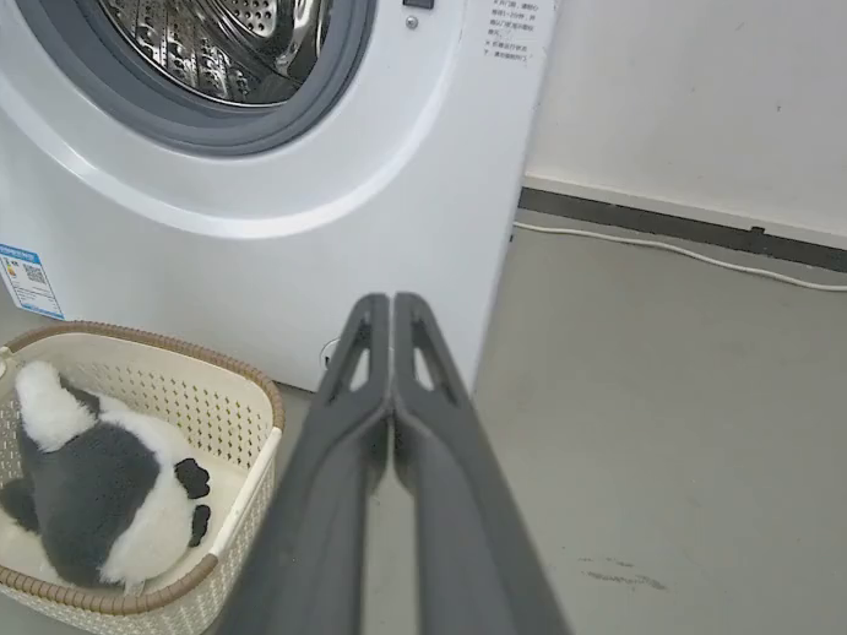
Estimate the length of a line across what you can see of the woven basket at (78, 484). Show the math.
Actual size ≈ 25.7 cm
Edge pixels: (26, 604), (145, 334)
Size in pixels = √((145 - 26)² + (604 - 334)²) = 295 px
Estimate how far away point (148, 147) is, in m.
0.580
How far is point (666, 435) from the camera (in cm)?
71.4
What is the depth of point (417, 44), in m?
0.441
